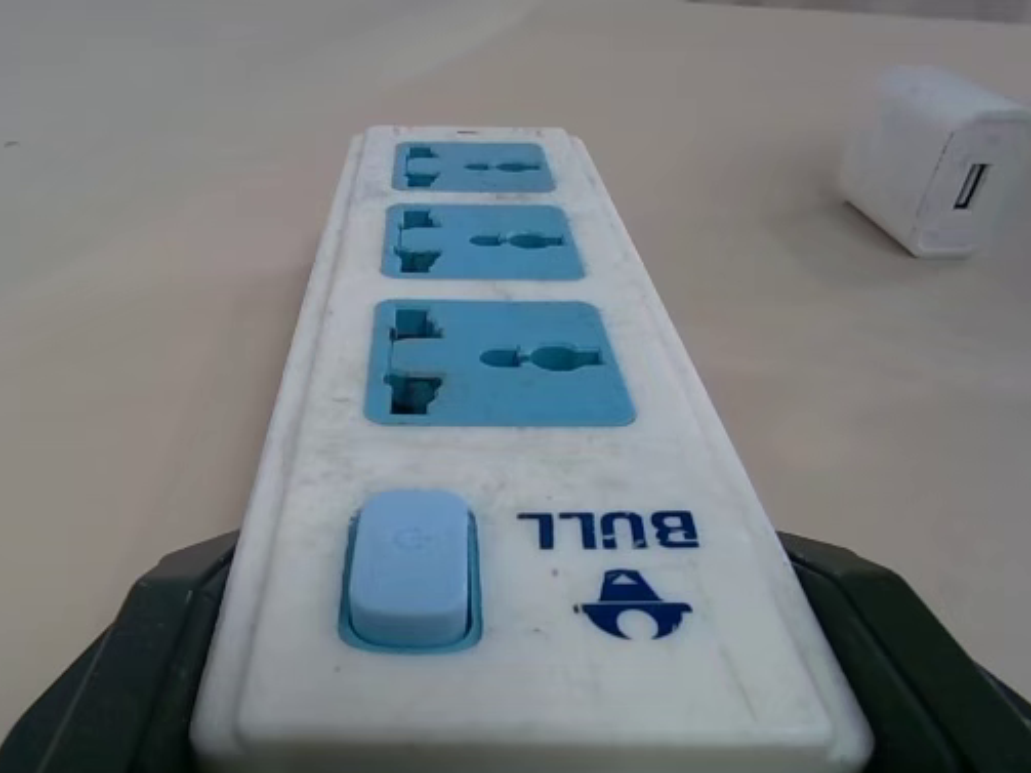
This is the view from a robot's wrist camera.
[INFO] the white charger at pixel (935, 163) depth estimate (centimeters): 19.7
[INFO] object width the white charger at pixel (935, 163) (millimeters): 43
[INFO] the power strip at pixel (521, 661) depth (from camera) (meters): 0.069
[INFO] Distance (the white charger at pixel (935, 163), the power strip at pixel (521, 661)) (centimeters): 20.0
